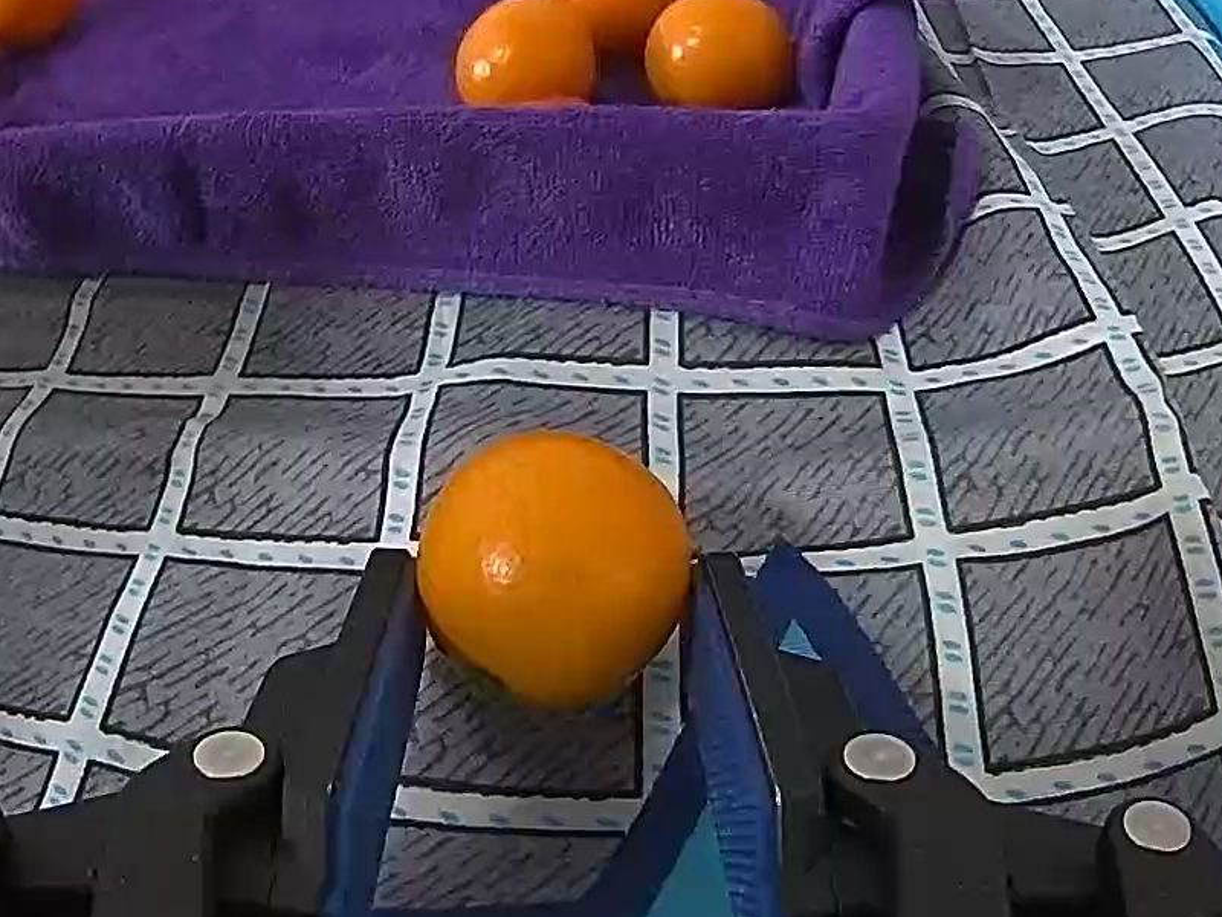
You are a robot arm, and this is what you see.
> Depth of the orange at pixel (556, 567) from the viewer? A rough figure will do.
10 centimeters
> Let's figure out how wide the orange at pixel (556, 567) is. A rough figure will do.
3 centimeters
